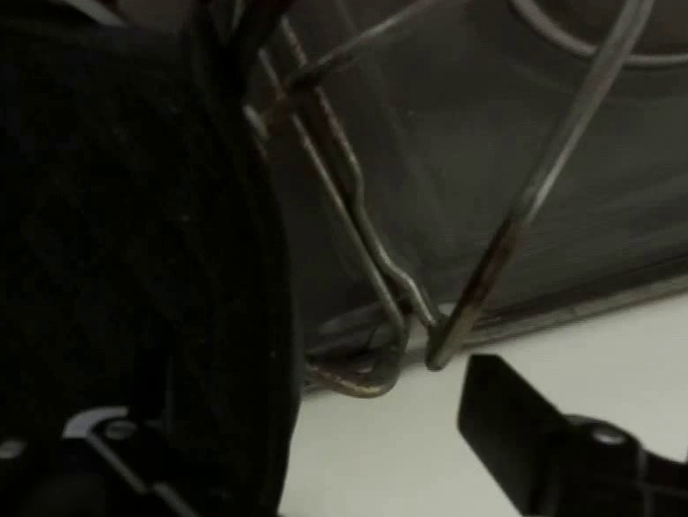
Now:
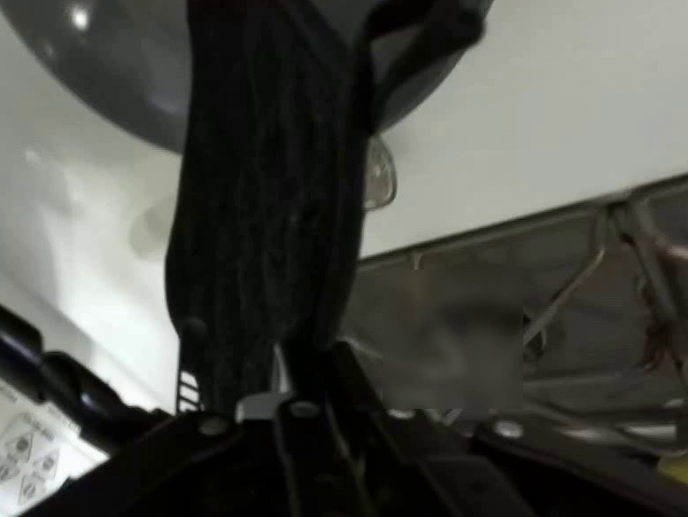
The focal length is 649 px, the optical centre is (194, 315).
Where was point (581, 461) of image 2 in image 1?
on the gripper
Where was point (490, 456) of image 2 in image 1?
on the gripper
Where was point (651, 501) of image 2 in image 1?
on the gripper
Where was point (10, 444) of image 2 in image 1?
out of view
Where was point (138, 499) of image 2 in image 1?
on the gripper
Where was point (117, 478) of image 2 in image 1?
on the gripper
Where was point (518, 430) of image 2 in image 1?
on the gripper
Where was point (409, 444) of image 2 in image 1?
on the gripper
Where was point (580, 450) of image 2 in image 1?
on the gripper
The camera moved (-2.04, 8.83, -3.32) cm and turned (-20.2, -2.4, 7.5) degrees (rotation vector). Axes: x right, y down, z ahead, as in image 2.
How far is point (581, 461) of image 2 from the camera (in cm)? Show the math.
Same point in image 1: it moves with the camera, so can't triangulate
Estimated depth ≈ 11.0 cm
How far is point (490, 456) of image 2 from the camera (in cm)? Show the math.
Same point in image 1: it moves with the camera, so can't triangulate
Estimated depth ≈ 11.7 cm
